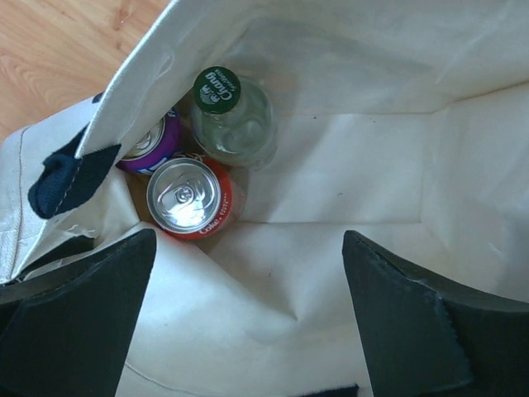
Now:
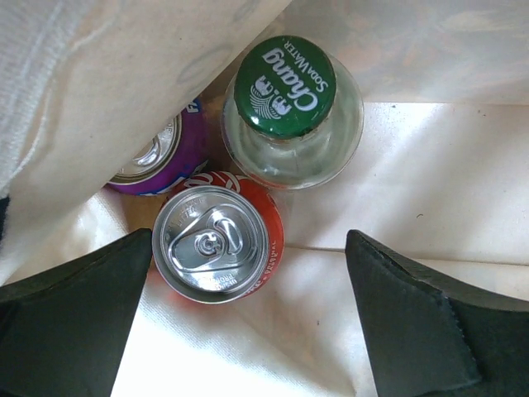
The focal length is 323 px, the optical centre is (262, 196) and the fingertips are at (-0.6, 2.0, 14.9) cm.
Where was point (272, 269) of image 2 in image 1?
[225, 212]
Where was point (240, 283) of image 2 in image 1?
[203, 220]
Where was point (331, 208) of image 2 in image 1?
[277, 192]
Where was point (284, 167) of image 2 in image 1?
[228, 143]
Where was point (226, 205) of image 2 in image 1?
[194, 170]
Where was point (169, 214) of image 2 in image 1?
[157, 179]
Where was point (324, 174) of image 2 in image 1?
[254, 149]
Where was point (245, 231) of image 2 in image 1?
[206, 186]
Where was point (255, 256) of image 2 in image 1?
[213, 202]
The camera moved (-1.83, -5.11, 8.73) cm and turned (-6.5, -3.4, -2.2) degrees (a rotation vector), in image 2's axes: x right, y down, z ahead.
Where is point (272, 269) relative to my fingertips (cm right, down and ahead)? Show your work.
Same point in image 1: (225, 212)
Lens distortion: small
Corrected for the turn = (225, 212) rotated by (6.5, 3.4, 2.2) degrees = (244, 174)
Disparity in y = 174 − 269 = -95 px
Pixels from centre = 174 − 196 = -22 px
Depth = (focal length × move down − pixels from centre × move ahead) / disparity = (323 × (-5.11) − (-22) × 8.73) / (-95) = (-1650.53 − (-192.06)) / (-95) = -1458.47 / (-95) = 15.4 cm
Right of the camera = (x − centre x) × depth / focal length = (272 − 262) × 15.4 / 323 = 0.5 cm
Down from the camera = (y − centre y) × depth / focal length = (269 − 196) × 15.4 / 323 = 3.5 cm
Offset = (right, down, depth) − fingertips = (0.5, 3.5, 15.4) − (-0.6, 2.0, 14.9) = (1.1, 1.5, 0.5) cm
Between the fingers? maybe
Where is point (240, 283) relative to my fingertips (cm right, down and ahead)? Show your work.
Same point in image 1: (203, 220)
Lens distortion: small
Corrected for the turn = (203, 220) rotated by (6.5, 3.4, 2.2) degrees = (223, 181)
Disparity in y = 181 − 283 = -102 px
Pixels from centre = 181 − 196 = -15 px
Depth = (focal length × move down − pixels from centre × move ahead) / disparity = (323 × (-5.11) − (-15) × 8.73) / (-102) = (-1650.53 − (-130.95)) / (-102) = -1519.58 / (-102) = 14.9 cm
Right of the camera = (x − centre x) × depth / focal length = (240 − 262) × 14.9 / 323 = -1.0 cm
Down from the camera = (y − centre y) × depth / focal length = (283 − 196) × 14.9 / 323 = 4.0 cm
Offset = (right, down, depth) − fingertips = (-1.0, 4.0, 14.9) − (-0.6, 2.0, 14.9) = (-0.4, 2.0, 0.0) cm
Between the fingers? maybe
